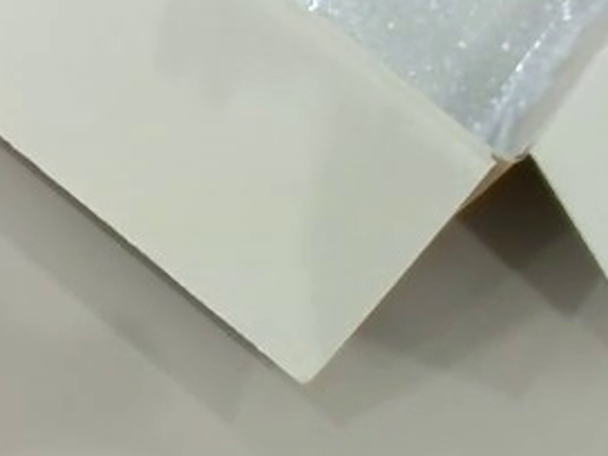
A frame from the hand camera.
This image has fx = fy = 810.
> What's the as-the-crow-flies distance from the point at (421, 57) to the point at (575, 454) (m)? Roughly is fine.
0.23 meters
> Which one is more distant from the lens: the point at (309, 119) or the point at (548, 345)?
the point at (548, 345)
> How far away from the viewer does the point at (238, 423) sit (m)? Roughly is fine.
0.38 meters
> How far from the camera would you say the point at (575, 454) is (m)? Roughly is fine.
0.40 meters
